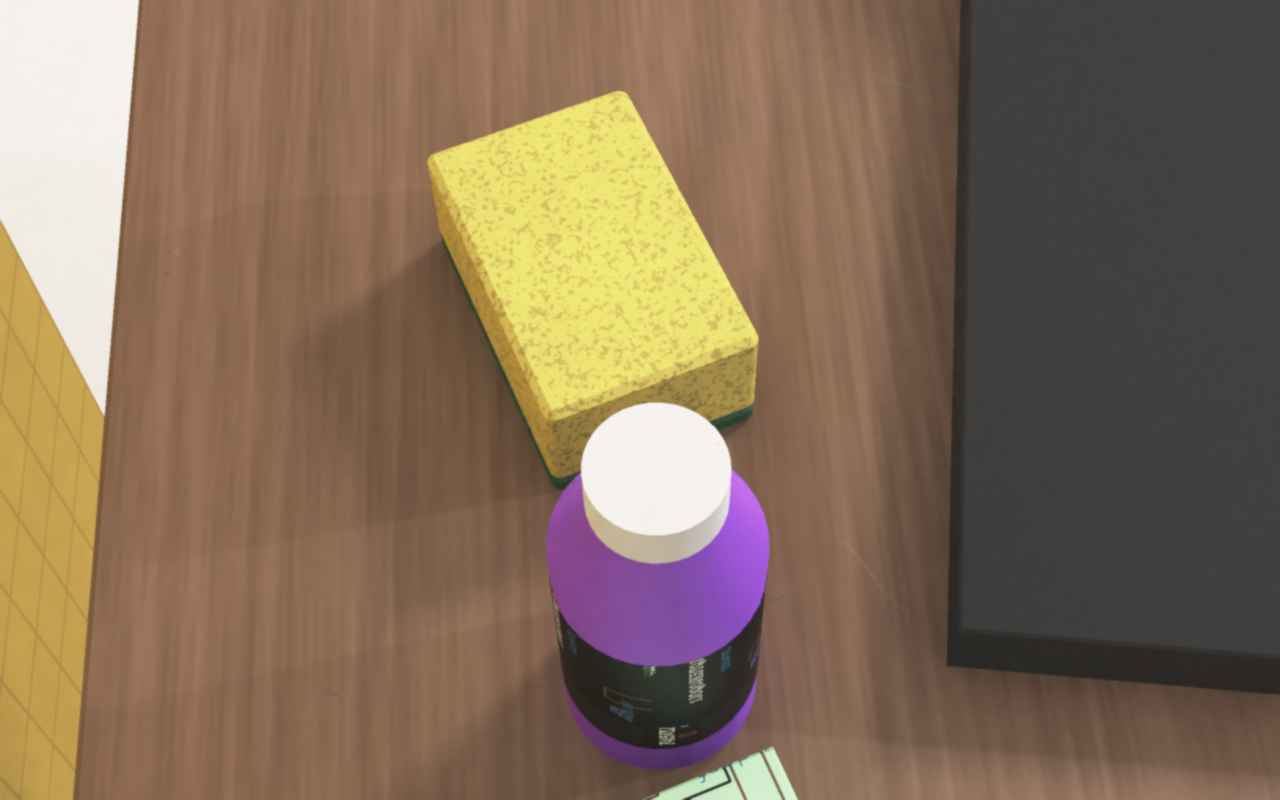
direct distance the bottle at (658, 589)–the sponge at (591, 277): 12.4 cm
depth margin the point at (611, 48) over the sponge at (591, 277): 9.0 cm
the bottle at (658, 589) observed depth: 39.1 cm
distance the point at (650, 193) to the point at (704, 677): 14.4 cm
